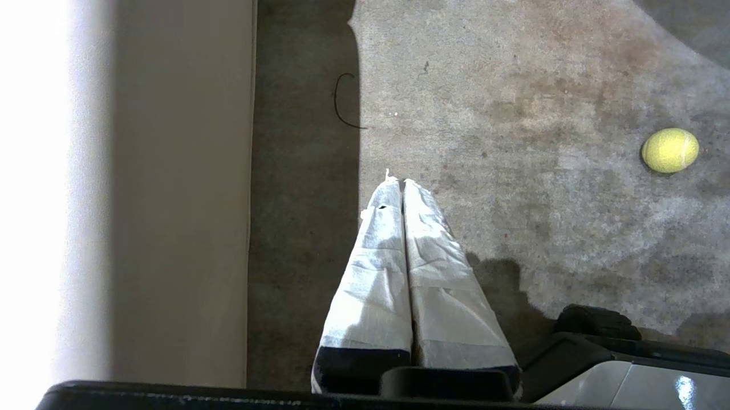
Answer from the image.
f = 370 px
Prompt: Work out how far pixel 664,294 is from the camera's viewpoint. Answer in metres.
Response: 0.589 m

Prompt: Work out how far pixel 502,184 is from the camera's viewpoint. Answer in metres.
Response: 0.590 m

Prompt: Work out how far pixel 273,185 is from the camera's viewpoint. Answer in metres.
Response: 0.592 m

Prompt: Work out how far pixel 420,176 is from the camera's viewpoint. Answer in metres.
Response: 0.589 m

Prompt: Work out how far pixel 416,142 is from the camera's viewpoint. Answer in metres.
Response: 0.591 m

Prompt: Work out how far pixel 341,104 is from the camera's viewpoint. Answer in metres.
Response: 0.591 m

